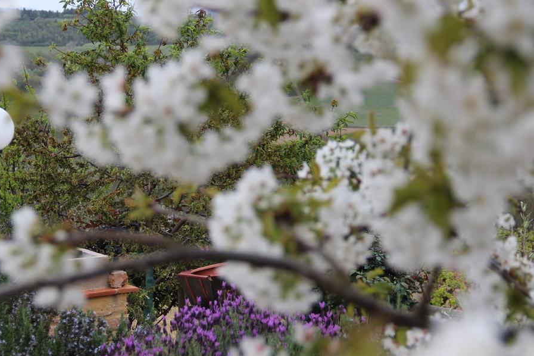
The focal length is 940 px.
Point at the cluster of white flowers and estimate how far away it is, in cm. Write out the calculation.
Pixel: (164, 118)
Endpoints: (49, 116), (281, 114)
Apparent size = sqrt((281 - 49)**2 + (116 - 114)**2) = 232 px
True size ~ 18.1 cm
Depth = focal length * true size / apparent size = 940 * 18.1 / 232 = 73.3 cm
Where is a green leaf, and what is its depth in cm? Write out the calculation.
Pixel: (430, 194)
Endpoints: (414, 169), (450, 233)
Apparent size = sqrt((450 - 414)**2 + (233 - 169)**2) = 73 px
True size ~ 5.3 cm
Depth = focal length * true size / apparent size = 940 * 5.3 / 73 = 68.2 cm
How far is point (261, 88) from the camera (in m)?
0.751
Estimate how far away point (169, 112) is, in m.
0.716
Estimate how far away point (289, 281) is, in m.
0.724
